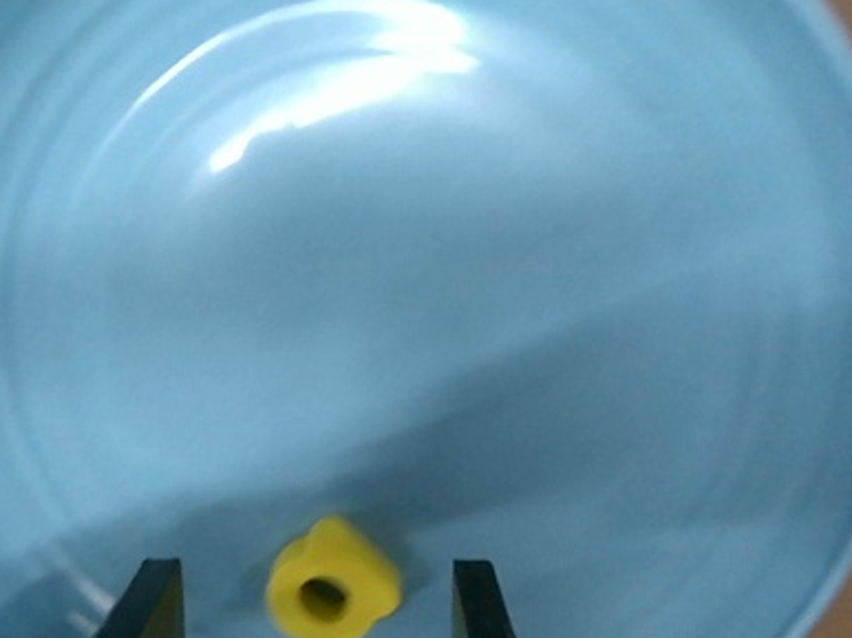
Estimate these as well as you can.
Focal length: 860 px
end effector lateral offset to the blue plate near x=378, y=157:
Right 12 mm.
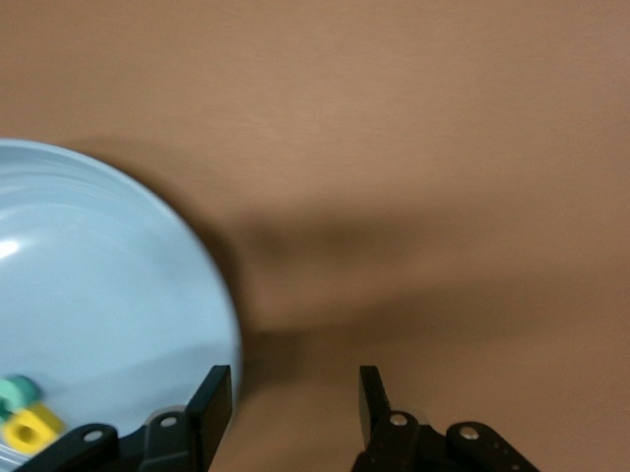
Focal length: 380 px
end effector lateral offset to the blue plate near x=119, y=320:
Left 93 mm.
